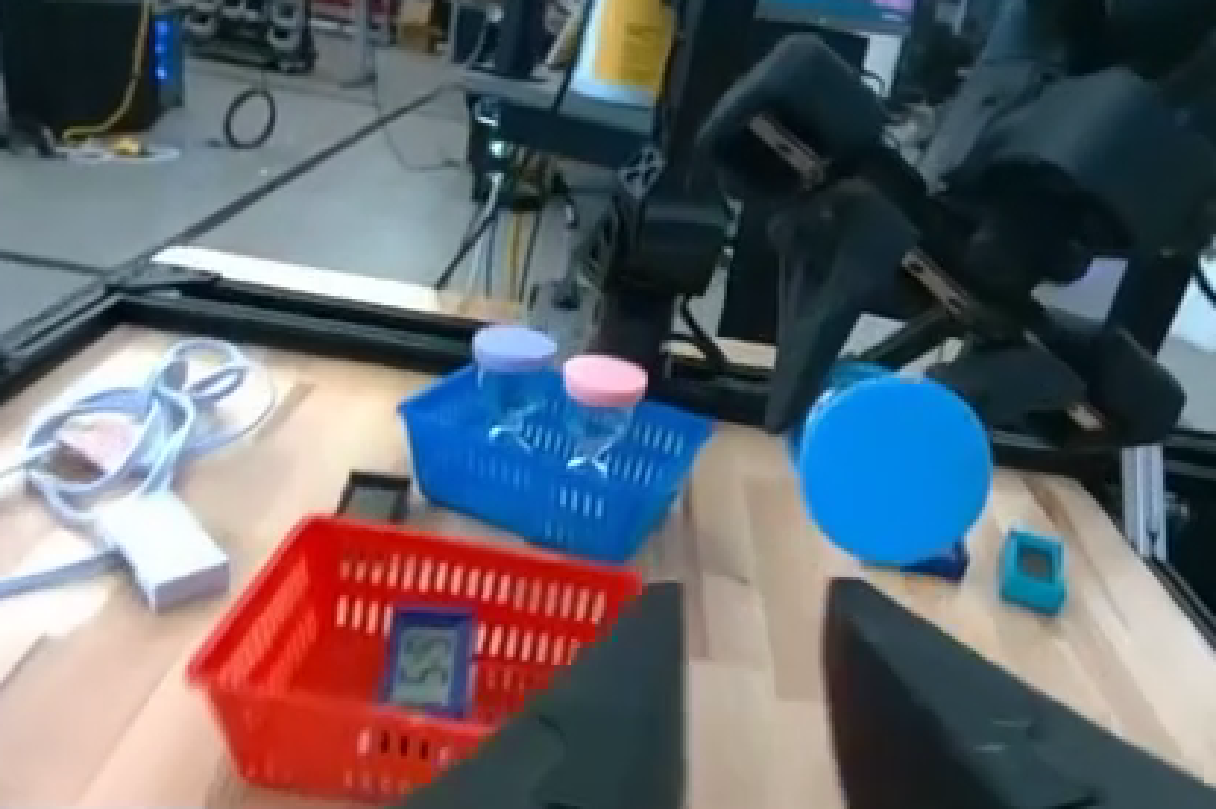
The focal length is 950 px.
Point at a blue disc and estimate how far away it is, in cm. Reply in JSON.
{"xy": [895, 444], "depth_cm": 21.8}
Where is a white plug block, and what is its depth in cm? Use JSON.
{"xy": [153, 532], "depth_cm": 44.5}
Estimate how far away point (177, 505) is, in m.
0.462
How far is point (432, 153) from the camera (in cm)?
473.6
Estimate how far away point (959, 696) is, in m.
0.075
